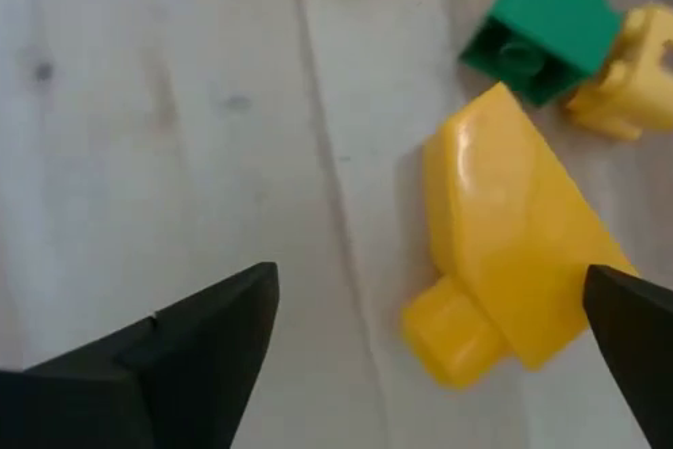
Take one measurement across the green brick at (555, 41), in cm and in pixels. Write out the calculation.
True size ≈ 3.1 cm
Endpoints: (494, 4), (600, 68)
Size in pixels = √((600 − 494)² + (68 − 4)²) = 124 px
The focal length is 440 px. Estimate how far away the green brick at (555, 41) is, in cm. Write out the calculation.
Distance = focal length × true size ÷ size in pixels = 440 × 3.1 ÷ 124 = 11.0 cm
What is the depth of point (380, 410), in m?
0.131
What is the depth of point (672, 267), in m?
0.145
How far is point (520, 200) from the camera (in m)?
0.110
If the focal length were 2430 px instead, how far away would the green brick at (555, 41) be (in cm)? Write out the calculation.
Distance = focal length × true size ÷ size in pixels = 2430 × 3.1 ÷ 124 = 60.8 cm
